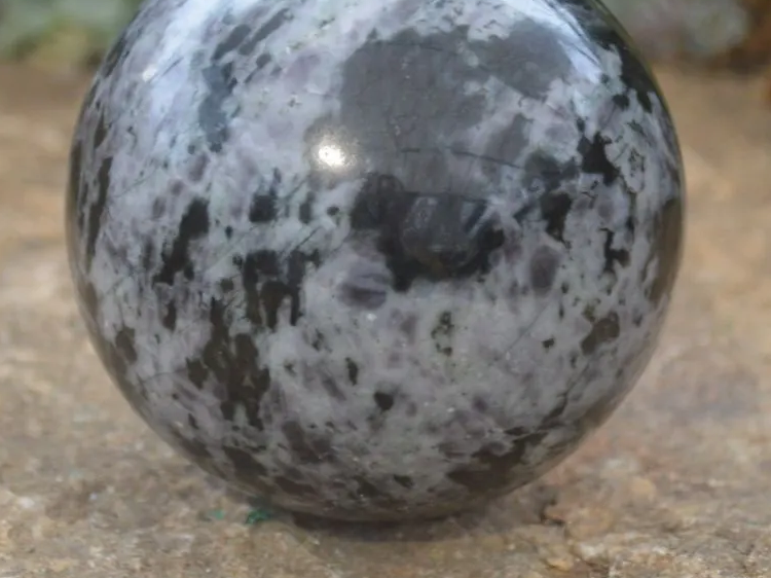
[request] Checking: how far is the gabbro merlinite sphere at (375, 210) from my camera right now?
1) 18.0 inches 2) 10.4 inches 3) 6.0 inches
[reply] 2
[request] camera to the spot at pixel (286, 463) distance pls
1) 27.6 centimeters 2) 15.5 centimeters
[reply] 1
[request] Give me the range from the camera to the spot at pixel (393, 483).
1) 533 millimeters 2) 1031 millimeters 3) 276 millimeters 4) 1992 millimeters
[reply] 3
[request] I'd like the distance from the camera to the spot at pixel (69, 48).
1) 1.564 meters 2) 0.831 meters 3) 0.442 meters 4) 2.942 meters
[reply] 3
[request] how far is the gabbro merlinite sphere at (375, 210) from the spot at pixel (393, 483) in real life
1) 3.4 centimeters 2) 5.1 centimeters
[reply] 1
